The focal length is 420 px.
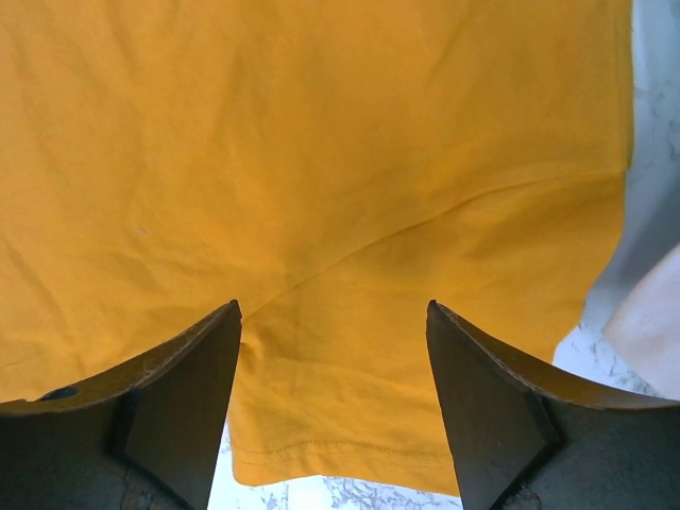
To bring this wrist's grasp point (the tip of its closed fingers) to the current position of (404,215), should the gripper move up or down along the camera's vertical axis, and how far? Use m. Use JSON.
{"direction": "up", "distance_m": 0.039}

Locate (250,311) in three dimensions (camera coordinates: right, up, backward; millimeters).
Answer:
(-42, -26, -197)

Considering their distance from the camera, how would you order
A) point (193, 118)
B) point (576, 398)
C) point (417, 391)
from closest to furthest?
1. point (576, 398)
2. point (193, 118)
3. point (417, 391)

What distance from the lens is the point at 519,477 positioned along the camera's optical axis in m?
0.075

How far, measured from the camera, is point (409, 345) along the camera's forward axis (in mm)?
203

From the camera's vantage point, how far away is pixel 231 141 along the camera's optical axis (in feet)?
0.615

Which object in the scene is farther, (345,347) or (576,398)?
(345,347)

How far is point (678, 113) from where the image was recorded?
0.591ft

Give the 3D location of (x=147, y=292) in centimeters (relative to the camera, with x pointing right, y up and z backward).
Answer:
(-9.3, -1.8, -20.1)

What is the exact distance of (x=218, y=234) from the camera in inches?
7.68

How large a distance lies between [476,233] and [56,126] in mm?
197

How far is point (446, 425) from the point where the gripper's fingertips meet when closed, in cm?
5.2

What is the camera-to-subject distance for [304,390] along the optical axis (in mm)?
202

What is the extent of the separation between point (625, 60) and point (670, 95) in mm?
26

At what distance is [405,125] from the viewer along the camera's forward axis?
0.599 ft

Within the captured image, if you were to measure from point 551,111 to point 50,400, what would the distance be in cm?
19.9

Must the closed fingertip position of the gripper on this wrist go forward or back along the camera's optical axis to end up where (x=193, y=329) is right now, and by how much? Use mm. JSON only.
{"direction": "back", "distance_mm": 32}

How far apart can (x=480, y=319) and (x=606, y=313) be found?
63 millimetres

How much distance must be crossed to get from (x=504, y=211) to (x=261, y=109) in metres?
0.116

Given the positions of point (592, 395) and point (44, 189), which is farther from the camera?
point (44, 189)

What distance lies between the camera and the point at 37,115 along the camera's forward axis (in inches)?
7.39

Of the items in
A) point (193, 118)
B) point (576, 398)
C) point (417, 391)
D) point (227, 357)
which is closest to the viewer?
point (576, 398)

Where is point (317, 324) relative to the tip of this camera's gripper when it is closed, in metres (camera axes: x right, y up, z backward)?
(-0.008, -0.012, -0.050)

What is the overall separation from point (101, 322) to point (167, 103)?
11.1 centimetres

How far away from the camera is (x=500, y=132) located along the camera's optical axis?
0.594ft

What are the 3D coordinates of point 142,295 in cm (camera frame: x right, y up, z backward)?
(-9.5, -2.0, -20.2)
